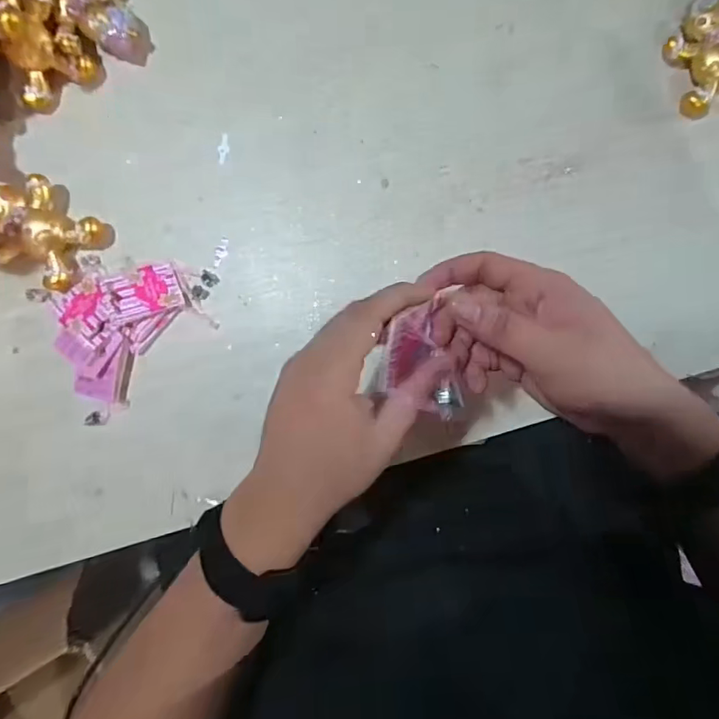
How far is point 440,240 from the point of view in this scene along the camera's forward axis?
17.69 inches

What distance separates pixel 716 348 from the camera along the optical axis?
426 millimetres

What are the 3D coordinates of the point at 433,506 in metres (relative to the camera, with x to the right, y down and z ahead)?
(0.065, 0.123, 0.427)

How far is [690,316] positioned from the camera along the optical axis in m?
0.432

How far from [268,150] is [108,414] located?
283 millimetres

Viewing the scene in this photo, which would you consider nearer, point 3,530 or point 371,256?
point 371,256

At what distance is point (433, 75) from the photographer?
0.435 meters

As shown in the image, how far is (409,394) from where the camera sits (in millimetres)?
284

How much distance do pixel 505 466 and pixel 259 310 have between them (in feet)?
0.867

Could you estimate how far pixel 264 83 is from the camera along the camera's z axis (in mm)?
451

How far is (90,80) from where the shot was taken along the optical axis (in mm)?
465

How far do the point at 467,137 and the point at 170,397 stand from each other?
1.194 ft

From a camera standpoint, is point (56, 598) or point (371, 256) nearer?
point (371, 256)

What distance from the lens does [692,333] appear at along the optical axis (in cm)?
43.2

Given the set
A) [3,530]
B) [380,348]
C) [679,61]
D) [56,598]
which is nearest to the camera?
[380,348]

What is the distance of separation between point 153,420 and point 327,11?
41.8 cm

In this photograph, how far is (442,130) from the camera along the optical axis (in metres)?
0.435

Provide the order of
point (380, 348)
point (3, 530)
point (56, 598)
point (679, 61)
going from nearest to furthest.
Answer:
point (380, 348) < point (679, 61) < point (3, 530) < point (56, 598)

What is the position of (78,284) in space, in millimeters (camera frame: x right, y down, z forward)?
(-251, -71, 470)

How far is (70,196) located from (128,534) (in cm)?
31.4

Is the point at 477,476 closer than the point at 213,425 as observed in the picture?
Yes

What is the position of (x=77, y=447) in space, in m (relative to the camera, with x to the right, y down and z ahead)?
(-0.253, 0.076, 0.490)

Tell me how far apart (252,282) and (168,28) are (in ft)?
0.839
